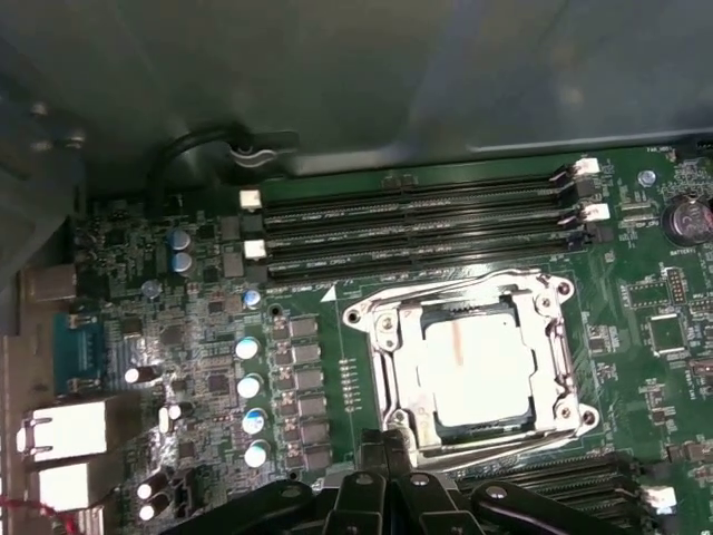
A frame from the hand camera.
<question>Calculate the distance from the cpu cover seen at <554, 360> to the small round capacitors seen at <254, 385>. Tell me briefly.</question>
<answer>It comes to 12.4 centimetres.</answer>
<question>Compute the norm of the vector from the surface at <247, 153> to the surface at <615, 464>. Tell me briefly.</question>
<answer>That's roughly 19.6 centimetres.</answer>
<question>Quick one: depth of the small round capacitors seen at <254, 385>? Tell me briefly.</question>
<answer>That's 17.2 centimetres.</answer>
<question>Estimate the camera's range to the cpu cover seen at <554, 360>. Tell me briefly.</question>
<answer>Close to 18.5 centimetres.</answer>
